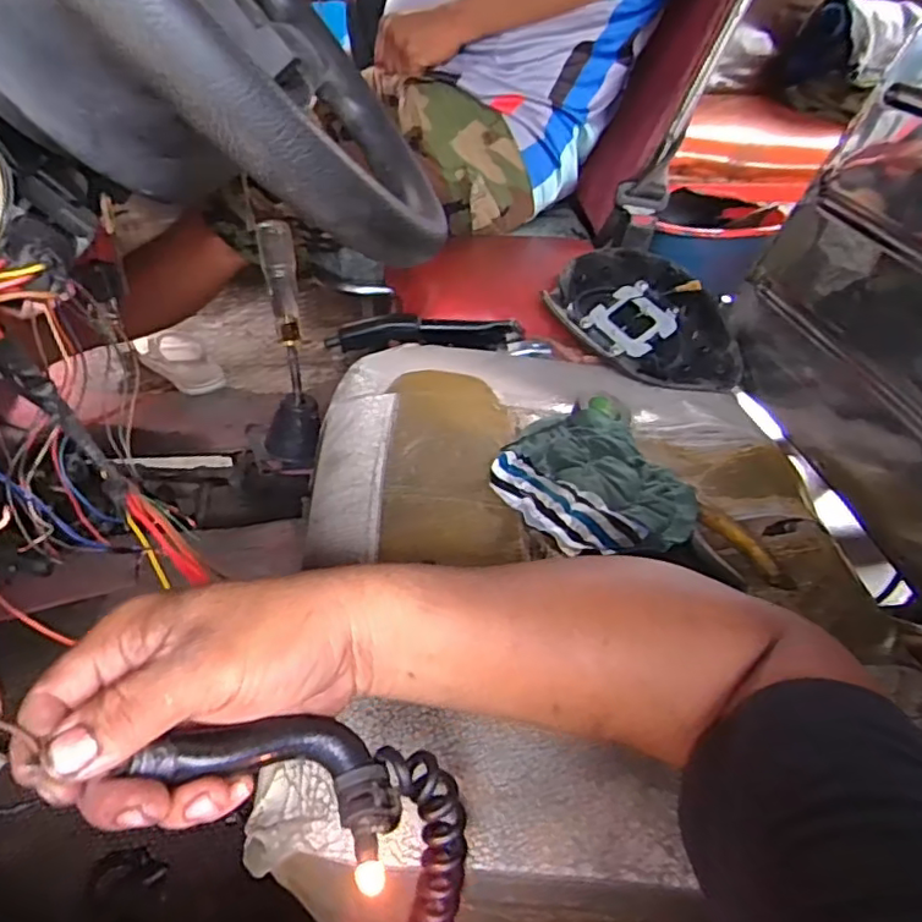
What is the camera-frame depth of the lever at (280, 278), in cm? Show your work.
Edge pixels: (283, 221), (294, 473)
Actual span parallel to the image plane ≈ 33.0 cm
Span in pixels = √((294 − 283)² + (473 − 221)²) = 252 px
Focal length ≈ 680 px
Depth = focal length × actual span / span in pixels = 680 × 33.0 / 252 = 89.0 cm
